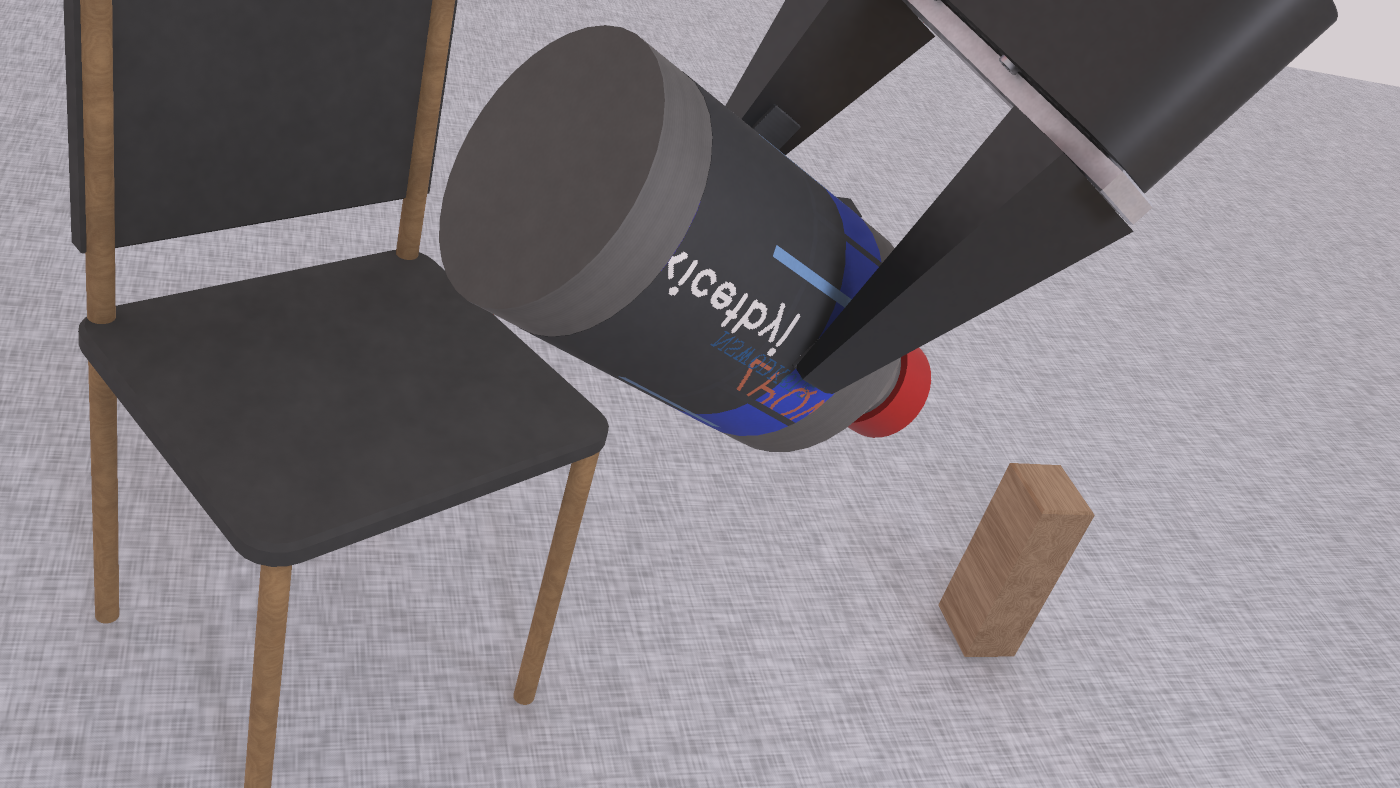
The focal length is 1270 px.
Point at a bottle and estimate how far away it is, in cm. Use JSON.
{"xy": [665, 244], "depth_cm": 25.1}
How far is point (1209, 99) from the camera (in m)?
0.247
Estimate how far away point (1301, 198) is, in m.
4.081
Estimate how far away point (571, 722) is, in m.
1.667
